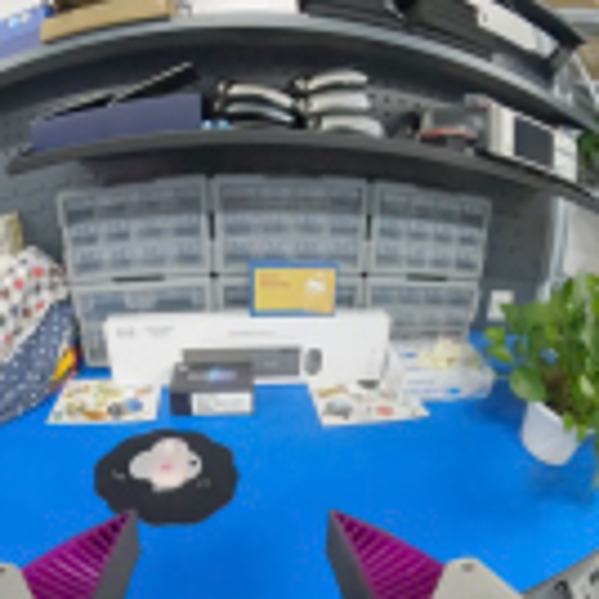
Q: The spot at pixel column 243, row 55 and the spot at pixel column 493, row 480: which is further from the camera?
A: spot at pixel column 243, row 55
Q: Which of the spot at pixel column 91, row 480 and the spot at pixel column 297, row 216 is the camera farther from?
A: spot at pixel column 297, row 216
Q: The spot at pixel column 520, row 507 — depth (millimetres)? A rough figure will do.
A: 456
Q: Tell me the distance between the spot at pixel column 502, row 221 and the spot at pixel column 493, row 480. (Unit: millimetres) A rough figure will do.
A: 693
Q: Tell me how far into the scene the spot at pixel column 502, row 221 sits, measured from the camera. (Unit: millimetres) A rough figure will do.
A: 942
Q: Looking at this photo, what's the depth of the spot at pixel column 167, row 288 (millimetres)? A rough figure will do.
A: 713
